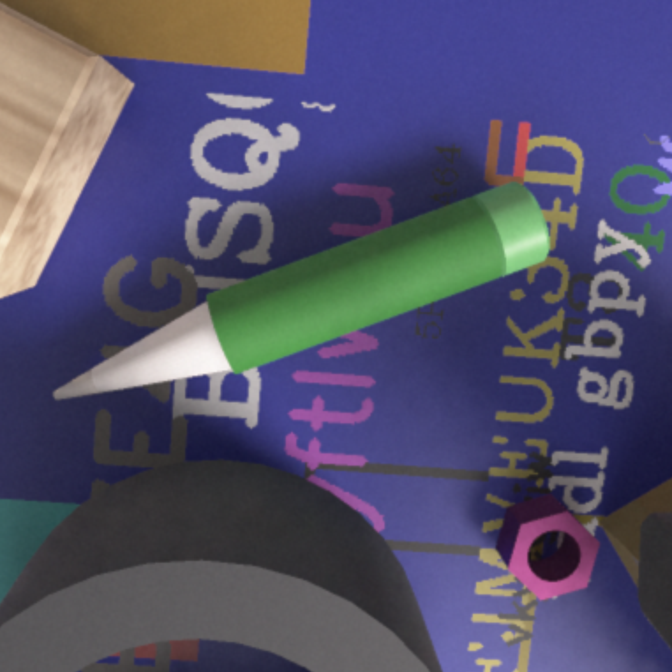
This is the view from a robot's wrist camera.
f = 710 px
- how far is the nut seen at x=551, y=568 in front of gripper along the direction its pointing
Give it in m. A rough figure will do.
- 0.06 m.
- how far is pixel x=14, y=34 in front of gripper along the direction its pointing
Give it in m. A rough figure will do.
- 0.03 m.
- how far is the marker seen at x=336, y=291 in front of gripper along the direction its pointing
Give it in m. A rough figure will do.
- 0.05 m.
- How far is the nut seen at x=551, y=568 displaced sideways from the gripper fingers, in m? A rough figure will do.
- 0.06 m right.
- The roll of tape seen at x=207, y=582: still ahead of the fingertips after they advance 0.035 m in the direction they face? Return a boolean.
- False
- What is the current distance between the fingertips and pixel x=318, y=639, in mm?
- 29 mm.
